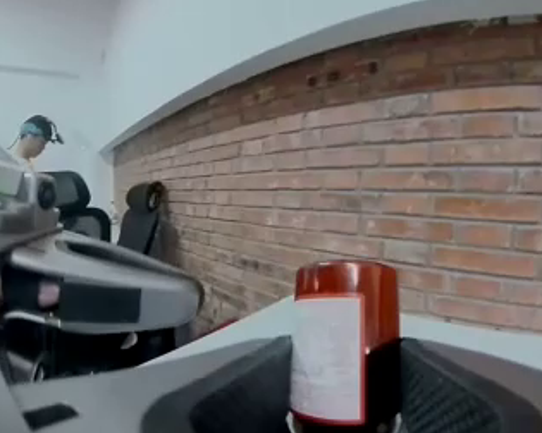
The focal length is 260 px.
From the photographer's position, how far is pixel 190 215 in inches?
51.08

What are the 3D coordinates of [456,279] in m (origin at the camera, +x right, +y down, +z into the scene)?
(0.400, 0.144, 0.466)

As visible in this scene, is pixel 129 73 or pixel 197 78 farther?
pixel 129 73

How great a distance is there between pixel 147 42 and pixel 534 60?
1745 mm

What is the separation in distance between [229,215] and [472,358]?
40.07 inches

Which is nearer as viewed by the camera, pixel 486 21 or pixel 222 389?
pixel 222 389

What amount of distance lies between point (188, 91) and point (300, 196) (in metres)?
0.61

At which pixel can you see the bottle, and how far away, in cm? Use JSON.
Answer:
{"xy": [341, 377], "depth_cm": 8.0}

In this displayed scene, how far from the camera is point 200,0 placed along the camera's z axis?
2.972 feet

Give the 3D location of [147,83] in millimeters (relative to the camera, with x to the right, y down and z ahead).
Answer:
(-673, -676, 1285)

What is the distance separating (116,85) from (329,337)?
7.635ft

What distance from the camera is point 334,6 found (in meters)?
0.48

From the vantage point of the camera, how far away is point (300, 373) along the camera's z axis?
9.0 cm

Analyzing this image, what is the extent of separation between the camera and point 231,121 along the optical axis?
99.8cm

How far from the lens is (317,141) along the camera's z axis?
714 mm

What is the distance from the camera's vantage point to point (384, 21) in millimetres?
440

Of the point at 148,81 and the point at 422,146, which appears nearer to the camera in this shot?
the point at 422,146

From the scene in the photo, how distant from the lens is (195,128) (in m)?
1.21
